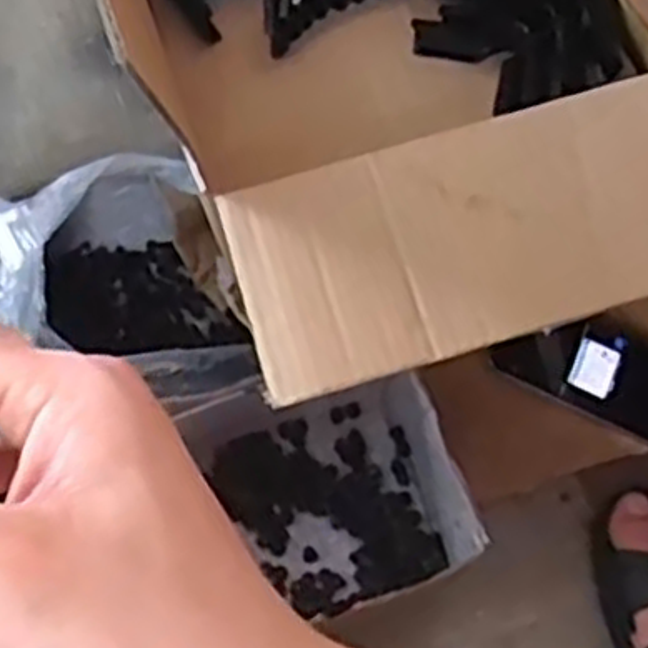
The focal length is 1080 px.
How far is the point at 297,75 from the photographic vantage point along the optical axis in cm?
77.4

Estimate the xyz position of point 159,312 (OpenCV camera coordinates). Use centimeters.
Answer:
(-12.5, -0.9, 81.1)

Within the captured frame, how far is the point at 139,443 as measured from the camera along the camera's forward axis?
0.799ft

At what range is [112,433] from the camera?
24.1 cm

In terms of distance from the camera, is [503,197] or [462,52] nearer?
[503,197]

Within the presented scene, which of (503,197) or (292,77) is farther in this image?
(292,77)

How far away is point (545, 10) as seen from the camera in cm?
72.0

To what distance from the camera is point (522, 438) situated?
805 mm

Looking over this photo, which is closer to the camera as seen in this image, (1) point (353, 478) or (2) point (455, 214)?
(2) point (455, 214)

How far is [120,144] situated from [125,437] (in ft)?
2.207

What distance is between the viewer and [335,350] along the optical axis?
0.624 meters

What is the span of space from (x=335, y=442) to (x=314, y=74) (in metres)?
0.268

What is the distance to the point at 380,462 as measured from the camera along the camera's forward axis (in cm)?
79.2

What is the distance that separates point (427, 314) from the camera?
626 mm

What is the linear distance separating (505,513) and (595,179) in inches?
10.06

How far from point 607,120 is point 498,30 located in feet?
0.407

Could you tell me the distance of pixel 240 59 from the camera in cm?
78.5

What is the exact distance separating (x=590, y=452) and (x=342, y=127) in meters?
0.298

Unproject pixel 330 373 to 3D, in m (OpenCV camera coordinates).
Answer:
(0.003, 0.028, 0.623)

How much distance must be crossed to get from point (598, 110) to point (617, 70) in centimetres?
9.7

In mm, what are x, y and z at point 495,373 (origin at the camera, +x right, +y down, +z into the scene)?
(125, 35, 810)
